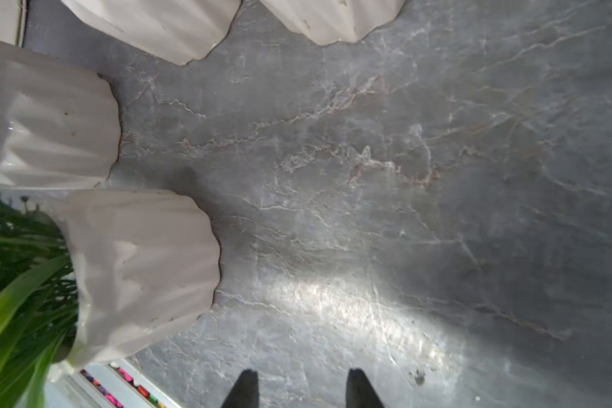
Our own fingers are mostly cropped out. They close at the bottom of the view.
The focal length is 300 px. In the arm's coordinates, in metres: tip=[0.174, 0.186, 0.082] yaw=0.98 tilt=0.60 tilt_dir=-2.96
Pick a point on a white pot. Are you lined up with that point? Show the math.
White pot: pixel (163, 1)
Where the gripper would land if it went straight down: (360, 313)
Error right in the image ≈ -0.087 m
Error up in the image ≈ 0.146 m
Image right, in the arm's axes = (cos(yaw), sin(yaw)) = (cos(0.98), sin(0.98)) = (0.557, 0.830)
Image up, in the arm's axes = (-sin(yaw), cos(yaw)) = (-0.830, 0.557)
Move = error right × image right + error up × image up = -0.087 × (0.557, 0.830) + 0.146 × (-0.830, 0.557) = (-0.170, 0.009) m
New position = tip + move = (0.174, 0.186) + (-0.170, 0.009) = (0.004, 0.195) m
Distance to move = √((-0.170)² + 0.009²) = 0.170 m
Lined up (within 0.02 m)? 0.170 ≥ 0.02, so no
